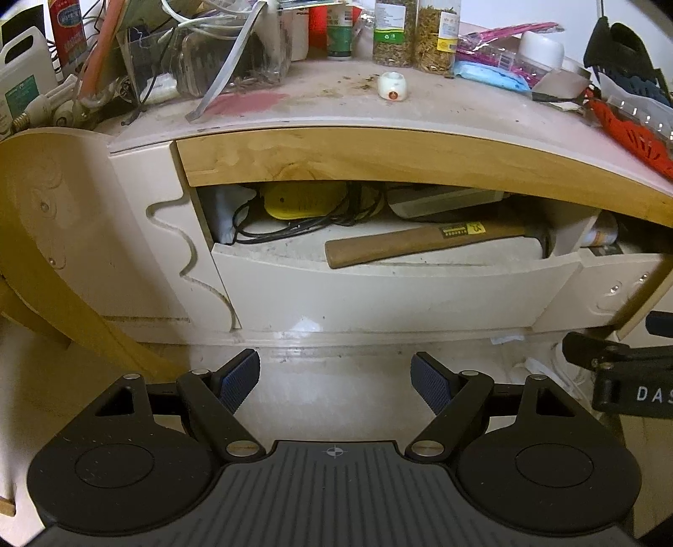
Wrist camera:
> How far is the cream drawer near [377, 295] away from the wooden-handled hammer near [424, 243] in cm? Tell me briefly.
About 8.2 cm, straight-line.
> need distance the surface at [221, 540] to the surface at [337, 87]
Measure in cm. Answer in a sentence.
My estimate is 33.6 cm.
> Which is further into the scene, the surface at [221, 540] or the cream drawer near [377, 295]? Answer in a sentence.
It's the cream drawer near [377, 295].
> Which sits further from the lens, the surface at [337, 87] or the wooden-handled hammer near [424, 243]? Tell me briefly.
Looks like the wooden-handled hammer near [424, 243].
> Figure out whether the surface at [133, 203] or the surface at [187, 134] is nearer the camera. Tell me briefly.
The surface at [187, 134], by the look of it.
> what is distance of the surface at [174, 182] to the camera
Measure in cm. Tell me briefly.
Approximately 23.9 cm.
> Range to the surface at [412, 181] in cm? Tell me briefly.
Roughly 25.2 cm.
